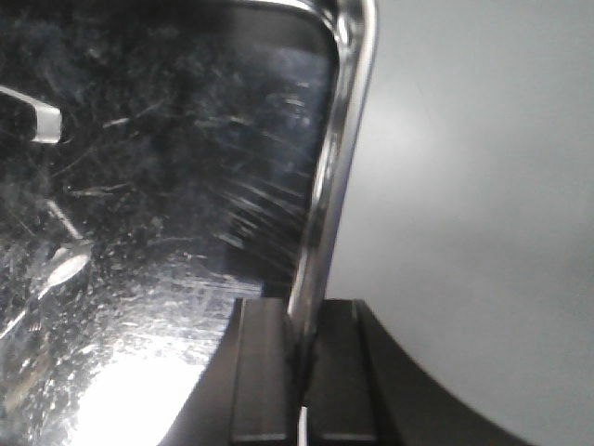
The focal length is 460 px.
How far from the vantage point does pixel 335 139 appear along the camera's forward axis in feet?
0.488

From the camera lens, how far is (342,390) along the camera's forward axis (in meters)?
0.083

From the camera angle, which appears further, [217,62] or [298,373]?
[217,62]

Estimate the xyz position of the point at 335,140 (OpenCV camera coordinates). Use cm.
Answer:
(1.3, -2.2, 14.9)

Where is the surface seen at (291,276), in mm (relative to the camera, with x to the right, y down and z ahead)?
(-1, 22, 148)

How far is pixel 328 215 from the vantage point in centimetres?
16.1

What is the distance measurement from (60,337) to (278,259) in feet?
0.255

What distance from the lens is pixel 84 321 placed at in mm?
154

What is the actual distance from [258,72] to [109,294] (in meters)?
0.088

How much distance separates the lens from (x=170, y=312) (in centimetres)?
15.3

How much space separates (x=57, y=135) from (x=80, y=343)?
6.9cm

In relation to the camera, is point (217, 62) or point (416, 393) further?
point (217, 62)

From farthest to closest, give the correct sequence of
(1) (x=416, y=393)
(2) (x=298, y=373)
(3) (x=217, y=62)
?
(3) (x=217, y=62) → (2) (x=298, y=373) → (1) (x=416, y=393)

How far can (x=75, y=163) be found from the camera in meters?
0.153

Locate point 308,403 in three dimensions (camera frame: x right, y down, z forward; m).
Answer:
(0.002, 0.035, 0.083)

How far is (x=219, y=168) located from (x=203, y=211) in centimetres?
1.5

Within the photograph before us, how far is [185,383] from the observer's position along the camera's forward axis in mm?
154

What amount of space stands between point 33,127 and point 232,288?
8.4cm

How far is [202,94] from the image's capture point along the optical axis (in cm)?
14.8

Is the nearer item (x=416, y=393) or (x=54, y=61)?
(x=416, y=393)

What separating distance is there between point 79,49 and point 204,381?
0.390 ft

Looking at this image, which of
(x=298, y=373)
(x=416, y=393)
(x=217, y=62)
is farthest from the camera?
(x=217, y=62)

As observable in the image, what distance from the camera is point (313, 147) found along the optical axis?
14.8 cm
